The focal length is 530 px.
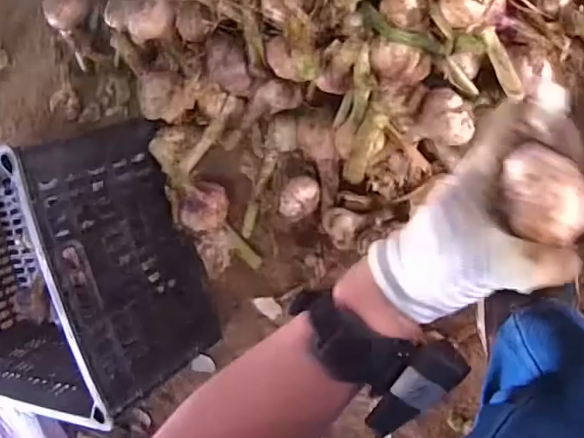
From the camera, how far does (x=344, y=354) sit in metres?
0.298

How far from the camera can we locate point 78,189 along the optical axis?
49.5 centimetres

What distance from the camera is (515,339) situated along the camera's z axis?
0.368 meters

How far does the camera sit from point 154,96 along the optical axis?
0.548m

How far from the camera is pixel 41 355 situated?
2.382ft

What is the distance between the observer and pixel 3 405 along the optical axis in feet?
2.240

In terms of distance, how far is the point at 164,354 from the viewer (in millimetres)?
572

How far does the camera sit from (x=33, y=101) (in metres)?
0.730

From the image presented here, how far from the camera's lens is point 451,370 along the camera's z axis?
291mm
